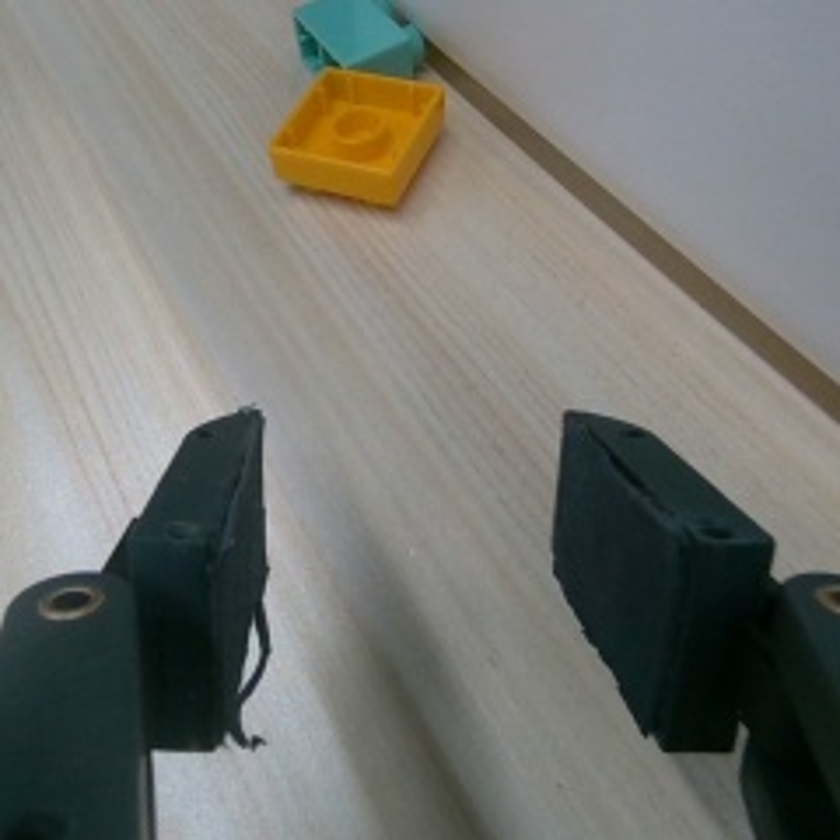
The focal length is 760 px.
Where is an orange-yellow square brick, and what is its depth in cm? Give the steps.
Position in the image: (358, 131)
Edge pixels: (288, 116), (428, 149)
Span in pixels = sqrt((428 - 288)^2 + (149 - 116)^2) = 144 px
Actual span: about 3.4 cm
Depth = focal length * actual span / span in pixels = 760 * 3.4 / 144 = 17.9 cm
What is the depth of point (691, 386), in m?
0.143
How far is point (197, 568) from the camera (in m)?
0.064
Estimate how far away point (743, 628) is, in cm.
6.1
